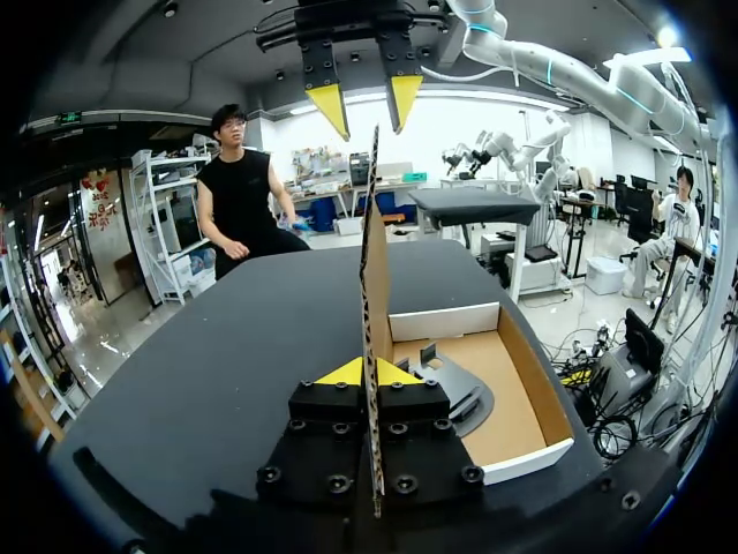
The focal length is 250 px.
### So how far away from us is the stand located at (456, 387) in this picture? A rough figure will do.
0.2 m

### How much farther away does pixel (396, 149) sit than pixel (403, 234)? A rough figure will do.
2.0 m

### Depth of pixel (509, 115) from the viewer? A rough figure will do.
3.7 m

